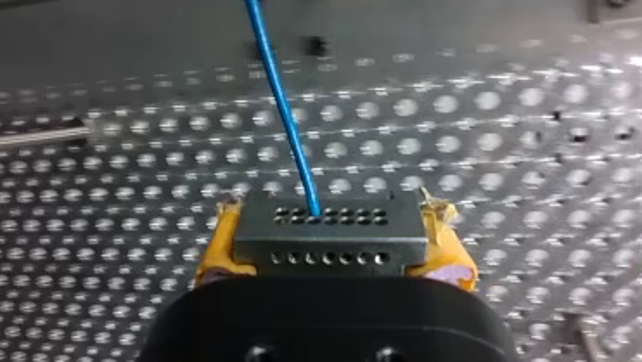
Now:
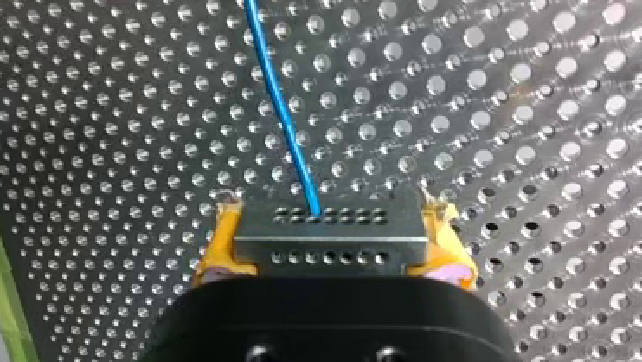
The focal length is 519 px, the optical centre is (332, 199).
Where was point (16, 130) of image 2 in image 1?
out of view
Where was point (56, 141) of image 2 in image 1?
out of view
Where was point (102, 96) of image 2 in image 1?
out of view
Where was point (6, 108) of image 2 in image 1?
out of view
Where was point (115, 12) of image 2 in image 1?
out of view
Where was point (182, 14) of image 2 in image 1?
out of view
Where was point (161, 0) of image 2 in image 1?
out of view
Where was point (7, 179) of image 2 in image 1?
out of view
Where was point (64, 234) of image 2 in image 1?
out of view
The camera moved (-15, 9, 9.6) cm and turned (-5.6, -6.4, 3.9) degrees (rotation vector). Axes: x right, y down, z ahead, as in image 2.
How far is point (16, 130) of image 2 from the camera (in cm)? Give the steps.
In image 1: out of view, so can't triangulate
Estimated depth ≈ 39.4 cm
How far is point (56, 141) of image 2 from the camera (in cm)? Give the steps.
In image 1: out of view, so can't triangulate
Estimated depth ≈ 38.1 cm
